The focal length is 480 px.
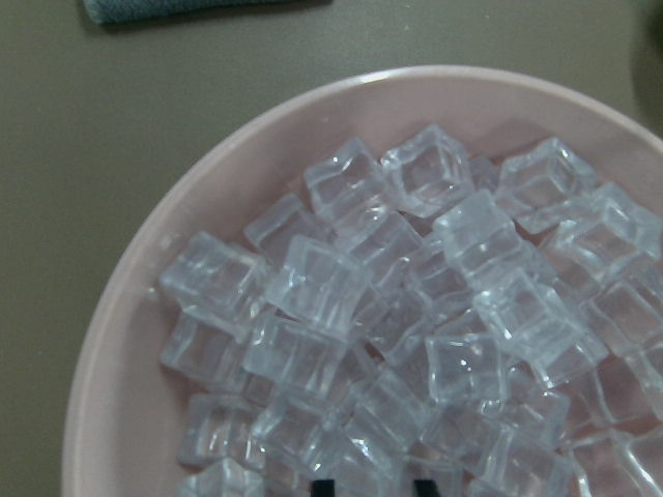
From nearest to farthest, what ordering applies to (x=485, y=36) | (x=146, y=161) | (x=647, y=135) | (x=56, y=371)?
(x=647, y=135) < (x=56, y=371) < (x=146, y=161) < (x=485, y=36)

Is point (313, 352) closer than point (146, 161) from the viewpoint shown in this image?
Yes

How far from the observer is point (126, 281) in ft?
0.398

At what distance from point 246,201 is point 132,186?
9.7 cm

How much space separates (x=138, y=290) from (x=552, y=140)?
0.132 meters

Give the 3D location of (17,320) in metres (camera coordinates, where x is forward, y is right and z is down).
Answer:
(0.203, -0.134, 0.031)

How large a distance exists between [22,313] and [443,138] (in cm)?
18.6

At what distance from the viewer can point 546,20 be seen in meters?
0.264

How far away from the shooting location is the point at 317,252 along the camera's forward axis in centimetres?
14.8

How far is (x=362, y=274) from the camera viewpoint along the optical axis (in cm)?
15.3

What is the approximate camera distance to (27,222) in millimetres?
211

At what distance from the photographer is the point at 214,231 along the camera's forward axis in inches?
5.77

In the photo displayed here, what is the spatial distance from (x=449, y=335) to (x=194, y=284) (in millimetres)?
86

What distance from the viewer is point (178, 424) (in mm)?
153

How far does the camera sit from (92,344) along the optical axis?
0.379ft

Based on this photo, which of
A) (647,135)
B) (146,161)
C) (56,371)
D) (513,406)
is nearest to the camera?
(647,135)

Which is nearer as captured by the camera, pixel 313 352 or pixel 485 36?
pixel 313 352

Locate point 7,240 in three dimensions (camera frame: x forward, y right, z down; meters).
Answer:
(0.208, -0.142, -0.003)

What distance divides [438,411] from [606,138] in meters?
0.102

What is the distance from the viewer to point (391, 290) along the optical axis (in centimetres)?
15.9

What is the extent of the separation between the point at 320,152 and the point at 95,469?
4.15 inches

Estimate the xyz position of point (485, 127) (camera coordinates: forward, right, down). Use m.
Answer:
(0.153, 0.049, -0.038)
